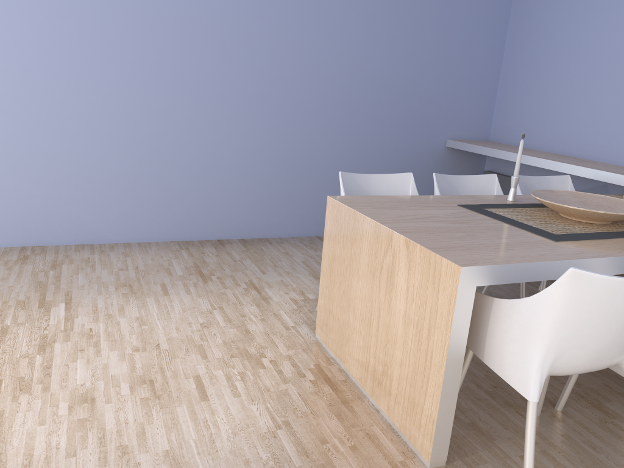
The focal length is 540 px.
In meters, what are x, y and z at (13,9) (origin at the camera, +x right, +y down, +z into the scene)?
(-1.80, -1.36, 3.27)

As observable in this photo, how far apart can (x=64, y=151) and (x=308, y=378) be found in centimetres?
238

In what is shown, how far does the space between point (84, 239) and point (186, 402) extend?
7.03ft

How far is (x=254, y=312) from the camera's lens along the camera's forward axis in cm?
291

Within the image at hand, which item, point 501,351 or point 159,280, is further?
point 159,280

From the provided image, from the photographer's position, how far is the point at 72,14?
339 cm

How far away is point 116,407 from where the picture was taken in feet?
6.57

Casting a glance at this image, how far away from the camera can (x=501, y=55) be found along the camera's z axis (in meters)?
4.67

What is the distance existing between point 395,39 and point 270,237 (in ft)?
6.09

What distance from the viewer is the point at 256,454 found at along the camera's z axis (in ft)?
5.96

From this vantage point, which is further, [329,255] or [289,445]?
[329,255]

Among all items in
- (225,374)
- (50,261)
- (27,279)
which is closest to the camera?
(225,374)

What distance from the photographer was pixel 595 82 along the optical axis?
385cm

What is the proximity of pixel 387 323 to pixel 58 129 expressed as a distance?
8.75 feet

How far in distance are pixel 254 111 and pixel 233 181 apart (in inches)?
21.3

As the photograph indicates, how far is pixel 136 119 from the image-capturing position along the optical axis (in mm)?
3705

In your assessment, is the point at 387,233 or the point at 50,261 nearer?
the point at 387,233

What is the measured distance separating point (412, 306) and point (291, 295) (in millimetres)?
1399

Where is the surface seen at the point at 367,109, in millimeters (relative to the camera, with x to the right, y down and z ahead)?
(443, -1000, 4337)

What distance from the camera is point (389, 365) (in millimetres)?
2028

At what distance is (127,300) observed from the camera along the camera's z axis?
2.94 m

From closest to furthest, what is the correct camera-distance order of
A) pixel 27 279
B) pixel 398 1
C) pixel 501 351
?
pixel 501 351 → pixel 27 279 → pixel 398 1

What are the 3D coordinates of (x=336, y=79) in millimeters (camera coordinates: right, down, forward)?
(190, -1192, 4169)
